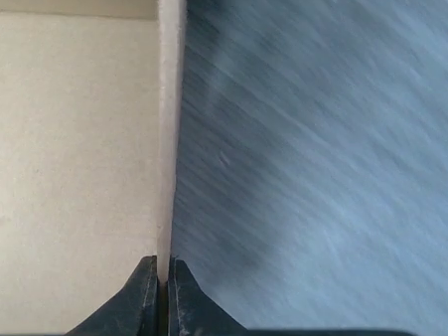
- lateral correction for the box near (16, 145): left
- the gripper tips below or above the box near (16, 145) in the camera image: below
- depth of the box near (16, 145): 0.19 m
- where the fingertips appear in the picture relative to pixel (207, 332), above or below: above
